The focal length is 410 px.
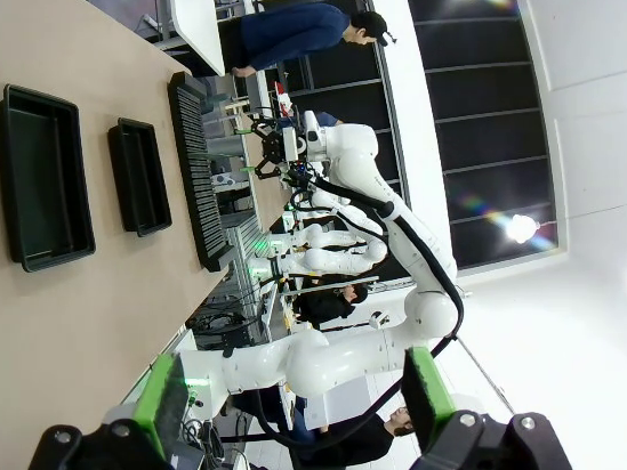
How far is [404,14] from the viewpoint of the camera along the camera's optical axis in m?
4.888

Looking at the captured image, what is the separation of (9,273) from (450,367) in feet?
14.079

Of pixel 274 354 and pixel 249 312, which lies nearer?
pixel 274 354

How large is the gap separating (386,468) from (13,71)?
10.493 ft

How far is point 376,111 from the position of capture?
5.432 meters

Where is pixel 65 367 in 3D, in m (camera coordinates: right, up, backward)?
(-0.275, -0.151, -0.387)

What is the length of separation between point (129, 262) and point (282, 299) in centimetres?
191.5

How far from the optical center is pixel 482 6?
503.9 cm

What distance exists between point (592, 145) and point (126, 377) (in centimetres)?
581.3

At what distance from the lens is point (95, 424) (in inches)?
16.22

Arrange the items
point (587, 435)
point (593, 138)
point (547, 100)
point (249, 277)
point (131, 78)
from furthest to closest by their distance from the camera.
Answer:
1. point (547, 100)
2. point (593, 138)
3. point (587, 435)
4. point (249, 277)
5. point (131, 78)

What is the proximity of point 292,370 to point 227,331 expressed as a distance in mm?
1288

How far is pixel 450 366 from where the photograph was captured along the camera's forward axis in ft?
13.236

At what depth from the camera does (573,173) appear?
16.487ft

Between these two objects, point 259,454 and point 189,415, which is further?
point 259,454

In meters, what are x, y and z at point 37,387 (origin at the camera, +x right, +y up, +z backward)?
(-0.277, -0.156, -0.331)

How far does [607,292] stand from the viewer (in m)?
4.276

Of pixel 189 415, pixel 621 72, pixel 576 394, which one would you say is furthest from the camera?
pixel 621 72

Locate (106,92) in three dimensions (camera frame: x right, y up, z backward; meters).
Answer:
(-0.330, 0.228, -0.578)

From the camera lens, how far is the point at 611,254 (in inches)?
177.55

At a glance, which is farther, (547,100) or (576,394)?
(547,100)

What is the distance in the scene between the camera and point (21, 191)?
0.356m

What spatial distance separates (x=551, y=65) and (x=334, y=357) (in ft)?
19.115
